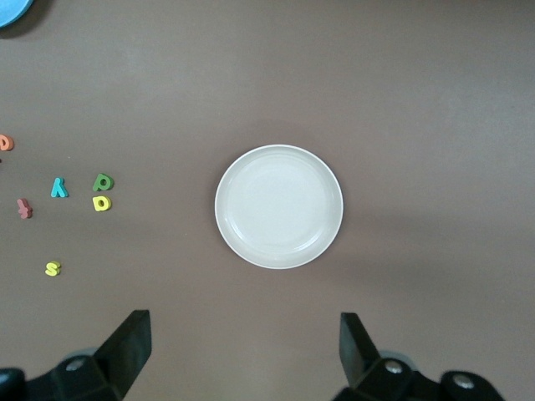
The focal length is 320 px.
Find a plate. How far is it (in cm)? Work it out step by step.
Position in the image: (279, 202)
Endpoints: (215, 206), (342, 206)
Span in pixels = 342 − 215 = 127 px
Physical span ≈ 19.8 cm
Distance from the camera = focal length × physical span ÷ span in pixels = 320 × 19.8 ÷ 127 = 49.9 cm
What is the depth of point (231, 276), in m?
0.556
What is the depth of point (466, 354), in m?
0.565
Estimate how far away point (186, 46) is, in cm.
48.1
